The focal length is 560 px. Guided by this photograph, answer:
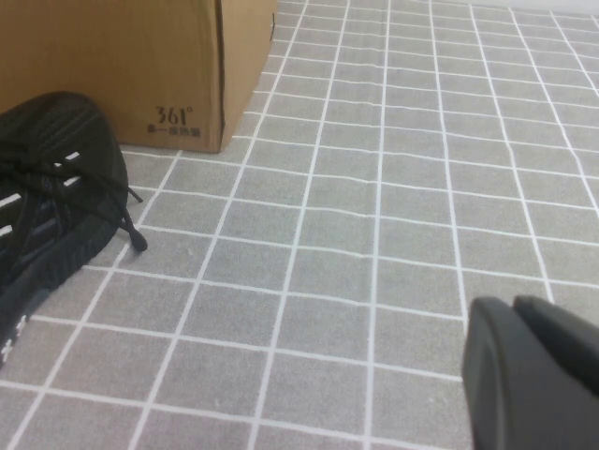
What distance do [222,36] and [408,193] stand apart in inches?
6.28

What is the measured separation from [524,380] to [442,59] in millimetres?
537

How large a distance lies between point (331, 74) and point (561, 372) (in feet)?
1.557

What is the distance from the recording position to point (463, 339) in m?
0.289

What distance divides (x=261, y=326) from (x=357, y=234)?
0.095 meters

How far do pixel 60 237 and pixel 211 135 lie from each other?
14.4cm

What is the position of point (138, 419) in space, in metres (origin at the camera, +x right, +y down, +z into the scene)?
(-0.066, 0.081, 0.244)

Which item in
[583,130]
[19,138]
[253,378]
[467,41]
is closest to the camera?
[253,378]

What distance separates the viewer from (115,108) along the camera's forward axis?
394 millimetres

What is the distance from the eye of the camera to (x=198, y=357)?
271 millimetres

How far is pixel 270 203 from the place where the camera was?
0.368 metres

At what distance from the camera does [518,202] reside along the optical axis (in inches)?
15.12

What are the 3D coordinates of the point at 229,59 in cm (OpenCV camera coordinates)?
(-4.1, -11.5, 37.9)

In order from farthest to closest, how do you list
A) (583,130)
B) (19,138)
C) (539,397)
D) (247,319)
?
(583,130) > (19,138) > (247,319) > (539,397)

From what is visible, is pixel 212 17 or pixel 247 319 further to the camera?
pixel 212 17

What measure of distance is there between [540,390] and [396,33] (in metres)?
0.594

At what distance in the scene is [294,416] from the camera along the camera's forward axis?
0.249 m

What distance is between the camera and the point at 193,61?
36.2 centimetres

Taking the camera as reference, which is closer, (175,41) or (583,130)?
(175,41)

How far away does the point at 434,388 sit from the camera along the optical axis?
0.265 m

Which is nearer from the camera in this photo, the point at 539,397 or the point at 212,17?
the point at 539,397

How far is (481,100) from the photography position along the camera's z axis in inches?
19.64

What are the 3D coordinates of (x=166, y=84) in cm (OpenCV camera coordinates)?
(-8.3, -9.8, 37.6)
